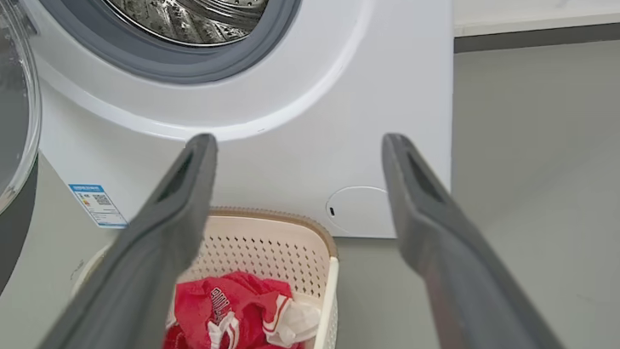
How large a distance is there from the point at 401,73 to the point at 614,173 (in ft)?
1.600

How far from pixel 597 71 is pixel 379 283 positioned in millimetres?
678

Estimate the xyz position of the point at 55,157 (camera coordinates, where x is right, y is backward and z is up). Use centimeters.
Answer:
(-40.4, -64.6, 2.5)

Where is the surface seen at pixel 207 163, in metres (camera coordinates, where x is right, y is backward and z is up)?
(-0.025, -0.100, 0.003)

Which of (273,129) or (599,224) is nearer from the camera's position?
(273,129)

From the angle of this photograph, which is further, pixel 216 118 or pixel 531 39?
pixel 531 39

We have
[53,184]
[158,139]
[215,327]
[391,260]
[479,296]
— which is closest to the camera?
[479,296]

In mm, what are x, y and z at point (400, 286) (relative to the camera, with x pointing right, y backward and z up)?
(127, -632, -159)

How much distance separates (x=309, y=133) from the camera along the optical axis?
0.523 meters

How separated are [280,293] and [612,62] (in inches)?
34.00

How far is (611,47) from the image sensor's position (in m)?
0.940

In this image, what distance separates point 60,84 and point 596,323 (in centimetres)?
75.7

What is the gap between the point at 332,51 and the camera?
17.92 inches

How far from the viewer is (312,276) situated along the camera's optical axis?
610mm

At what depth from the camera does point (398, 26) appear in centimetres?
40.5

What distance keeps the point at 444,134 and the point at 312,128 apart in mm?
155

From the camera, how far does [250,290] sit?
623 millimetres

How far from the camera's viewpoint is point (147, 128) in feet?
1.876

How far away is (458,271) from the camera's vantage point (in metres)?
0.080

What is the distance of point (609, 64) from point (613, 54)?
1.54 inches

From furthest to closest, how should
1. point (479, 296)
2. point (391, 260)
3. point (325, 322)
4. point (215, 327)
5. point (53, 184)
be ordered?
point (53, 184), point (391, 260), point (215, 327), point (325, 322), point (479, 296)

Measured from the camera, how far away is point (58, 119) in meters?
0.586

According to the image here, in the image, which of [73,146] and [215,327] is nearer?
[215,327]
